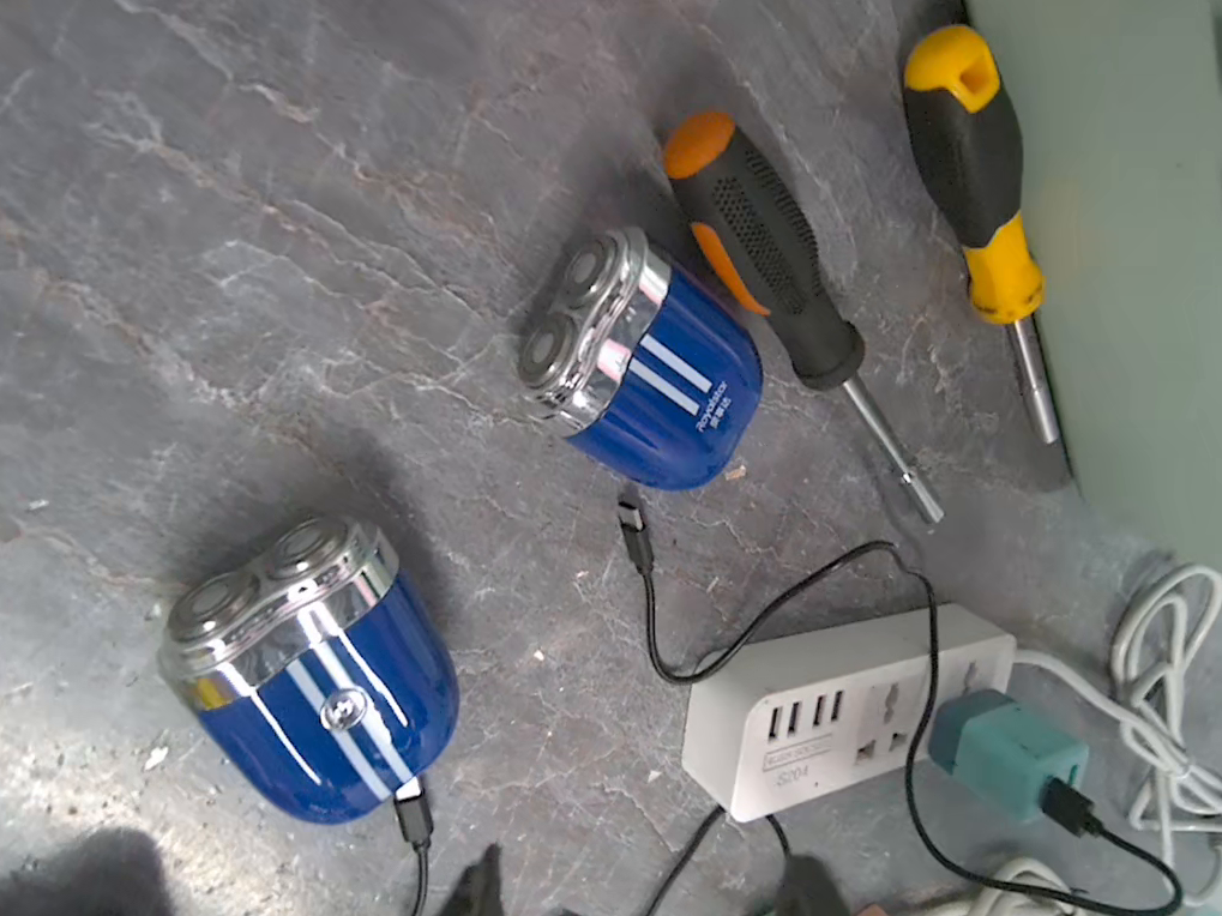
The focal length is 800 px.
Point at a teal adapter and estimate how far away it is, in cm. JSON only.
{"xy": [999, 748], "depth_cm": 31.6}
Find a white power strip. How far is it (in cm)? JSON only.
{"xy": [800, 723], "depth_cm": 29.2}
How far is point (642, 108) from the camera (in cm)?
23.0
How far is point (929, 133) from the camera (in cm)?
27.0
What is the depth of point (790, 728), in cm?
28.9
